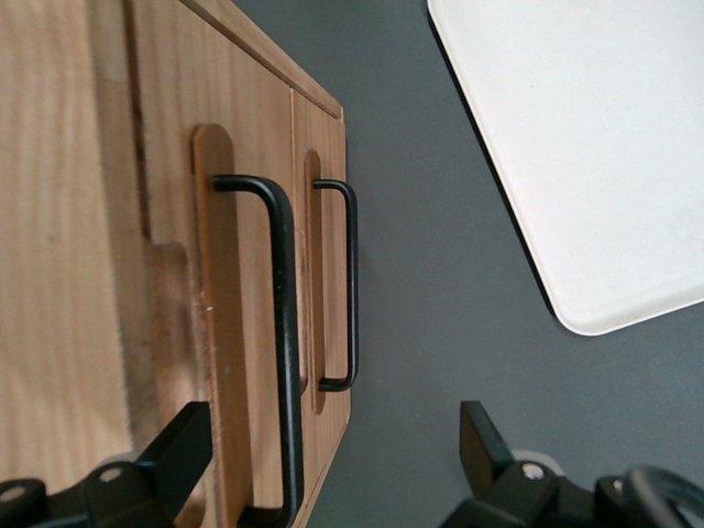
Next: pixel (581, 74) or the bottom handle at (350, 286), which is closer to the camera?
The bottom handle at (350, 286)
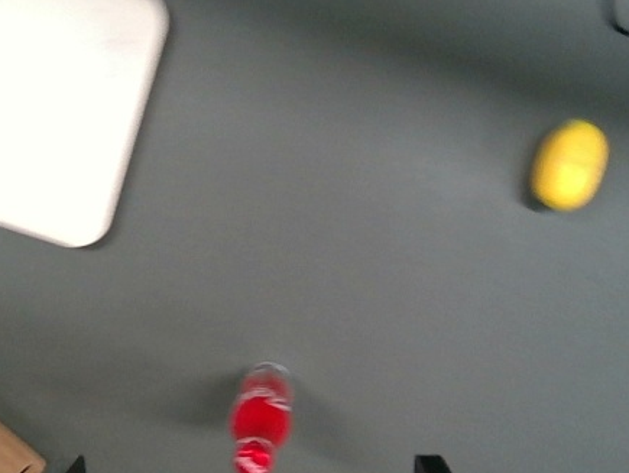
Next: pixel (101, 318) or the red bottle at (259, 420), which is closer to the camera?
The red bottle at (259, 420)
